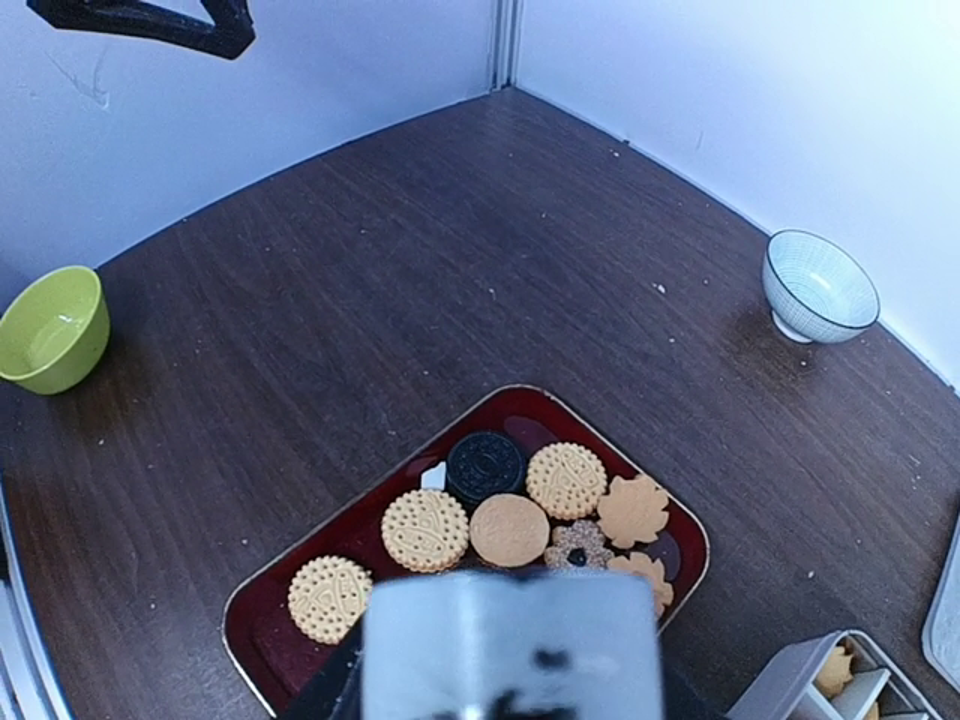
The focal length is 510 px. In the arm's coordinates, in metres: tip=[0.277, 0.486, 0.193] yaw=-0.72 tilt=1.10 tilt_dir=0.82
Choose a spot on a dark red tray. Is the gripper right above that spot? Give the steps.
Dark red tray: at (272, 653)
Going straight down, the gripper lands at: (495, 628)
Gap right in the picture ≈ -0.110 m
Gap up in the picture ≈ 0.003 m
Picture right, in the arm's axes = (cos(yaw), sin(yaw)) = (cos(-0.72), sin(-0.72)) = (0.752, -0.659)
Picture up, in the arm's axes = (-sin(yaw), cos(yaw)) = (0.659, 0.752)
Move = gap right × picture right + gap up × picture up = -0.110 × (0.752, -0.659) + 0.003 × (0.659, 0.752) = (-0.081, 0.075) m
Goal = tip + move = (0.277, 0.486) + (-0.081, 0.075) = (0.196, 0.561) m
Length of the move = √((-0.081)² + 0.075²) = 0.110 m
Lined up (within 0.02 m)? 0.110 ≥ 0.02, so no
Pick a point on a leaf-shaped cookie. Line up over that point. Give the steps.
Leaf-shaped cookie: at (632, 510)
Going straight down, the gripper lands at: (495, 628)
Gap right in the picture ≈ 0.085 m
Gap up in the picture ≈ 0.087 m
Picture right, in the arm's axes = (cos(yaw), sin(yaw)) = (cos(-0.72), sin(-0.72)) = (0.752, -0.659)
Picture up, in the arm's axes = (-sin(yaw), cos(yaw)) = (0.659, 0.752)
Move = gap right × picture right + gap up × picture up = 0.085 × (0.752, -0.659) + 0.087 × (0.659, 0.752) = (0.121, 0.009) m
Goal = tip + move = (0.277, 0.486) + (0.121, 0.009) = (0.398, 0.495) m
Length of the move = √(0.121² + 0.009²) = 0.121 m
Lined up before moving (within 0.02 m)? 0.121 ≥ 0.02, so no
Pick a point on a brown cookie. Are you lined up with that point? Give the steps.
Brown cookie: at (564, 473)
Going straight down, the gripper lands at: (495, 628)
Gap right in the picture ≈ 0.049 m
Gap up in the picture ≈ 0.114 m
Picture right, in the arm's axes = (cos(yaw), sin(yaw)) = (cos(-0.72), sin(-0.72)) = (0.752, -0.659)
Picture up, in the arm's axes = (-sin(yaw), cos(yaw)) = (0.659, 0.752)
Move = gap right × picture right + gap up × picture up = 0.049 × (0.752, -0.659) + 0.114 × (0.659, 0.752) = (0.112, 0.053) m
Goal = tip + move = (0.277, 0.486) + (0.112, 0.053) = (0.389, 0.539) m
Length of the move = √(0.112² + 0.053²) = 0.124 m
Lined up (within 0.02 m)? 0.124 ≥ 0.02, so no
